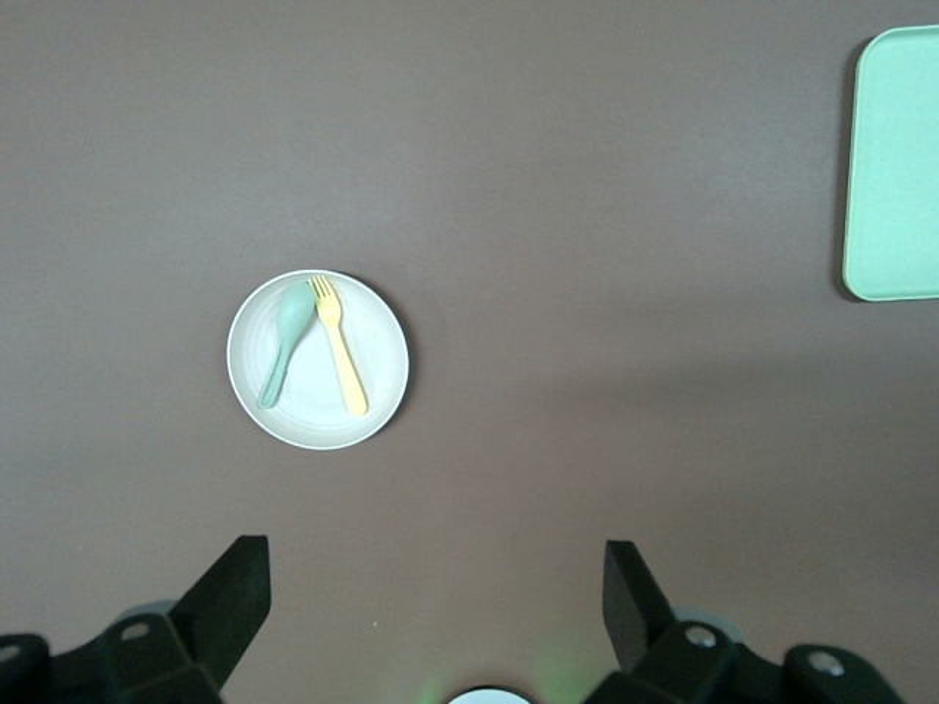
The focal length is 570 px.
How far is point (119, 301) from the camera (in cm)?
63.5
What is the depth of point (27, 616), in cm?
71.2
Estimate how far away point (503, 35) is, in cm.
57.1
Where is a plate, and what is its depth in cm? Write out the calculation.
Position in the image: (311, 418)
Edge pixels: (228, 360), (408, 360)
Apparent span = 408 - 228 = 180 px
Physical span ≈ 19.9 cm
Depth = focal length · physical span / apparent span = 570 · 19.9 / 180 = 63.0 cm
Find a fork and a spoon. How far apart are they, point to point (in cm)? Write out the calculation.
Fork: pixel (327, 301), depth ≈ 61.8 cm
Spoon: pixel (298, 301), depth ≈ 60.5 cm
Offset in the image plane ≈ 2.8 cm
Depth offset = 61.8 - 60.5 = 1.3 cm
Total distance = √(offset in the image plane² + depth offset²) = √(2.8² + 1.3²) = 3.1 cm
